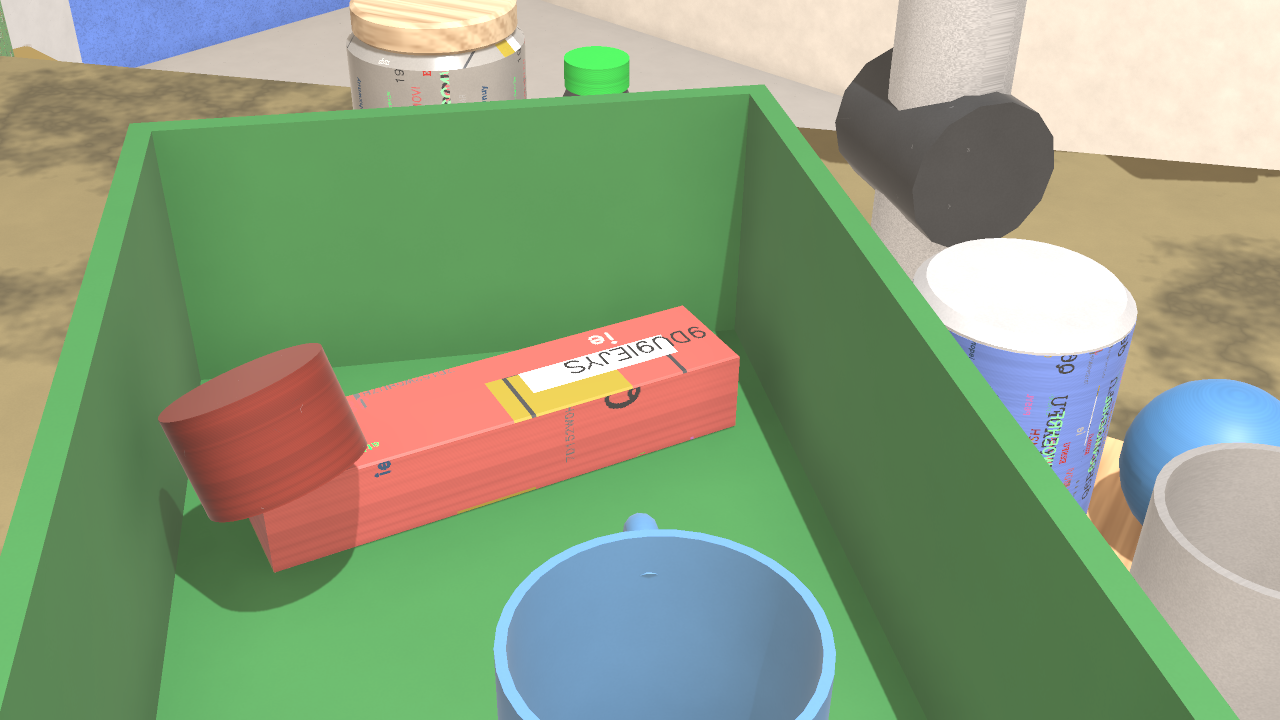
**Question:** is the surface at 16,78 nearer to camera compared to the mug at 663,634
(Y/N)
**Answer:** N

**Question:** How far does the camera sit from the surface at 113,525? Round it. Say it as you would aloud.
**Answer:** thirty-nine centimetres

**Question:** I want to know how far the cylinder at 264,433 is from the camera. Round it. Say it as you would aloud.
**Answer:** forty-one centimetres

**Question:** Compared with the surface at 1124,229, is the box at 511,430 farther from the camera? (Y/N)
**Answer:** N

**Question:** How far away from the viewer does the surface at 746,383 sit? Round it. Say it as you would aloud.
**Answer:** fifty-nine centimetres

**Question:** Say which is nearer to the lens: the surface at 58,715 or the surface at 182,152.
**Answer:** the surface at 58,715

